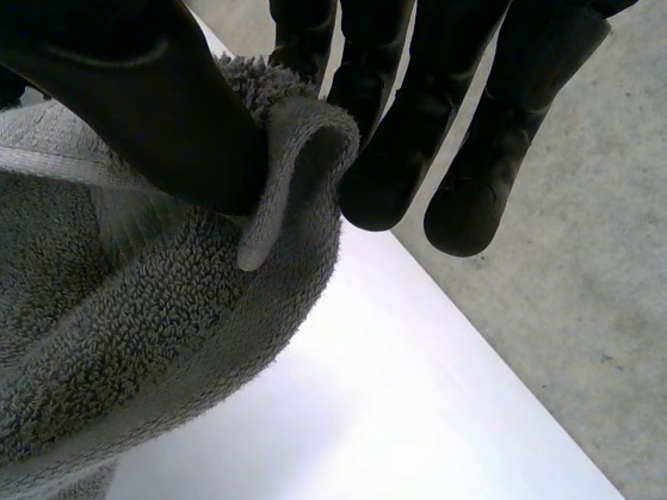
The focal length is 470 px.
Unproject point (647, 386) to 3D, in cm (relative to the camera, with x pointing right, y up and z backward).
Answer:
(39.2, -17.0, -60.0)

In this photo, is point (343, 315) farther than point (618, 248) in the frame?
No

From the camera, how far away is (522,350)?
0.674 meters

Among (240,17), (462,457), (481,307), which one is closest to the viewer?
(462,457)

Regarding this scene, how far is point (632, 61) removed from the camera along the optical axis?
578 millimetres

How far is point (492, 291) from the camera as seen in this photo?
68.8cm

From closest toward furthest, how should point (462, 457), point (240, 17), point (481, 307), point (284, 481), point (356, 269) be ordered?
point (284, 481) < point (462, 457) < point (356, 269) < point (481, 307) < point (240, 17)

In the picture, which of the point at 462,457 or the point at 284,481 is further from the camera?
the point at 462,457

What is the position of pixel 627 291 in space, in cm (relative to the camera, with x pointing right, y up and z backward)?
(36.7, -5.2, -60.2)

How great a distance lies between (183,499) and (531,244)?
55.9 cm

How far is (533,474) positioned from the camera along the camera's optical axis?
0.505m

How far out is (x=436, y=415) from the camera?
1.516 ft

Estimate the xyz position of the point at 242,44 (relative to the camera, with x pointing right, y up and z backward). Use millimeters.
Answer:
(-173, 390, -889)

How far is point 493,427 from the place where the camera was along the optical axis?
0.521 metres

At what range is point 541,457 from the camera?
546 millimetres

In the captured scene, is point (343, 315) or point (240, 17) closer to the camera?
point (343, 315)

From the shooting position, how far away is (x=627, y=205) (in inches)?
23.39

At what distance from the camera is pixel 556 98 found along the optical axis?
2.046 feet

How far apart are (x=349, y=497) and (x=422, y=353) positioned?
24.2 centimetres

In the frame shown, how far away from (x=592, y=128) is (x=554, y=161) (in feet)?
0.189

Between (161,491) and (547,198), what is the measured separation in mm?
583

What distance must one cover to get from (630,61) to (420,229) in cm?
33.4

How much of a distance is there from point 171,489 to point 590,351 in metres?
0.573
